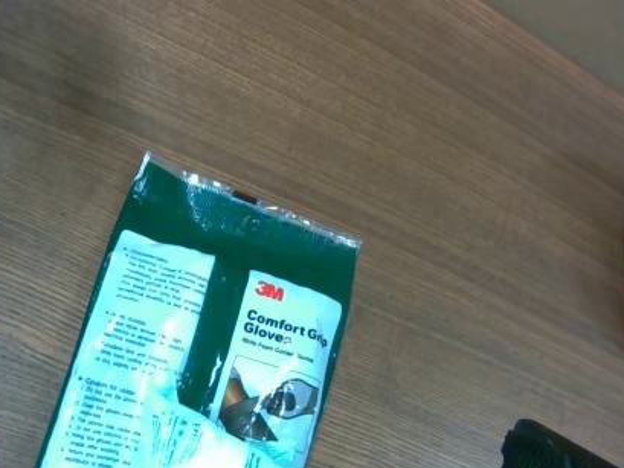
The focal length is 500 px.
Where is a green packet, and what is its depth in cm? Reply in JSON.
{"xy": [186, 412], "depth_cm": 24.1}
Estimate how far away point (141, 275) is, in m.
0.254
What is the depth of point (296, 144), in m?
0.312
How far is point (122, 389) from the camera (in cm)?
23.7
